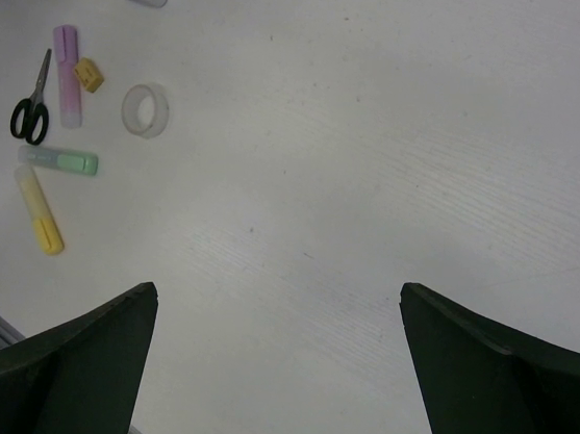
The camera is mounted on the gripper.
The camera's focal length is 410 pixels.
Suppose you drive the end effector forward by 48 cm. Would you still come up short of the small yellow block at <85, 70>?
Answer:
no
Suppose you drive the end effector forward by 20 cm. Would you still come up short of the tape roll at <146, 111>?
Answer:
yes
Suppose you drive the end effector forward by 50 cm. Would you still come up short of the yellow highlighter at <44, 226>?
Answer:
no
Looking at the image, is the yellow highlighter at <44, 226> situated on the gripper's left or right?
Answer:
left
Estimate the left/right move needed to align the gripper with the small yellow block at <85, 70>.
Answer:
left by 21.7 cm
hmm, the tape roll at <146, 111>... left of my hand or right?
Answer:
left
